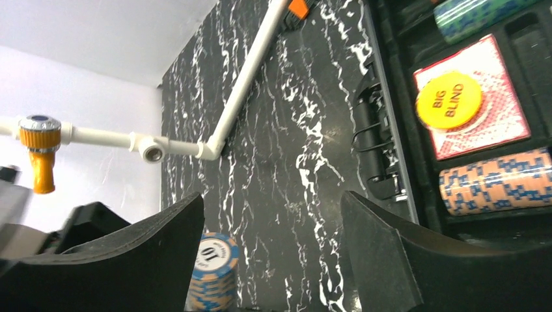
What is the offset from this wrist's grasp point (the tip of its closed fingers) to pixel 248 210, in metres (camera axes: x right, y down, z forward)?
(-0.048, 0.073, 0.351)

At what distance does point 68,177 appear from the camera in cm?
77.9

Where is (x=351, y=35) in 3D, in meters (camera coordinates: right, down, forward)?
(0.101, -0.165, 0.376)

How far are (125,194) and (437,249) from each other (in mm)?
946

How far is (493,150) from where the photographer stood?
22.0 cm

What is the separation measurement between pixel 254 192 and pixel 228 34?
381 mm

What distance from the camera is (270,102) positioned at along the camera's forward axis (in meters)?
0.492

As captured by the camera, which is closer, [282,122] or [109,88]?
[282,122]

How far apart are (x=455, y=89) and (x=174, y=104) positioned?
772 mm

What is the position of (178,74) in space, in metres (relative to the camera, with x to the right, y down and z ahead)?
(-0.302, -0.259, 0.861)

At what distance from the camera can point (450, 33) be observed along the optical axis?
0.802ft

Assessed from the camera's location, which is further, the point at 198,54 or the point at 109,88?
the point at 109,88

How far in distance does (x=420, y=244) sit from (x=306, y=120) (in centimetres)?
35.6

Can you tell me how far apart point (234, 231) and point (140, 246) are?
1.515ft

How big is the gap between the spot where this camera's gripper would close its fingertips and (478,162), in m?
0.175

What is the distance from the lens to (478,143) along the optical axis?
226 mm

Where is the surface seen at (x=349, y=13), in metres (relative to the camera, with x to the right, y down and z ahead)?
(0.099, -0.199, 0.383)

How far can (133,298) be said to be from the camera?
0.075m

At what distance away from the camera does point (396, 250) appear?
0.081 meters

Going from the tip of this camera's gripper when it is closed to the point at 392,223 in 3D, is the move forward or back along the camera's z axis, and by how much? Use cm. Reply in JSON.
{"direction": "back", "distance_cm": 5.4}

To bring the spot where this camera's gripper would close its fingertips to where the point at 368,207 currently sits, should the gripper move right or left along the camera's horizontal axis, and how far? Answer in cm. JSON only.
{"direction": "right", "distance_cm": 3.8}

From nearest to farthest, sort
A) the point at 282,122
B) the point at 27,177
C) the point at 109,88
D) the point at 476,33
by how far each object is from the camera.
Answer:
the point at 476,33 < the point at 282,122 < the point at 27,177 < the point at 109,88

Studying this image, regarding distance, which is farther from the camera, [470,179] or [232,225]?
[232,225]

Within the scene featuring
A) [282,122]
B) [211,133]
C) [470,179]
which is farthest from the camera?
[211,133]

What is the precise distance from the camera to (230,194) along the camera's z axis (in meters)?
0.549

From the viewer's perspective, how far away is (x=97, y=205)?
19.8 centimetres

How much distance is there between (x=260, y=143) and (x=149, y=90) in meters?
0.717
